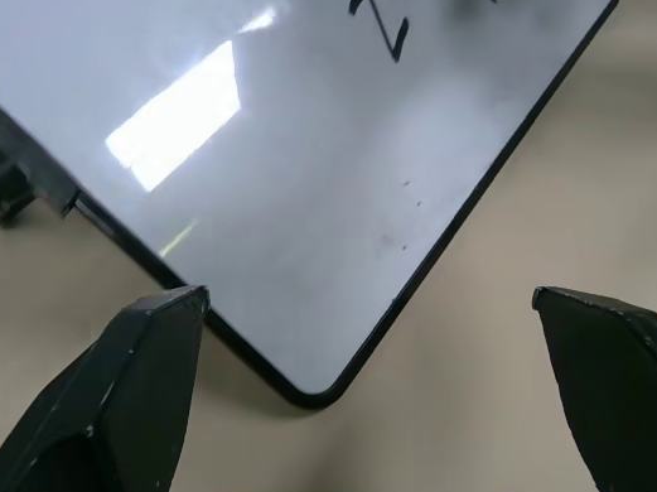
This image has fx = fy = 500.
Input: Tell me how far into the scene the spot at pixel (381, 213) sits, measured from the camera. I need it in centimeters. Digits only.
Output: 18.0
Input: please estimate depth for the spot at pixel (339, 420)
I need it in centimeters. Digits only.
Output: 15.8
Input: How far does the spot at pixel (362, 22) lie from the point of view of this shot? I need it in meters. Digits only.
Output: 0.186
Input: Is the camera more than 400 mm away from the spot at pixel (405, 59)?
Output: no
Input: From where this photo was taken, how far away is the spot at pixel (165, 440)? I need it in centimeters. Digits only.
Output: 7.7
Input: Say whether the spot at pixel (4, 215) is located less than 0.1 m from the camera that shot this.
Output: no
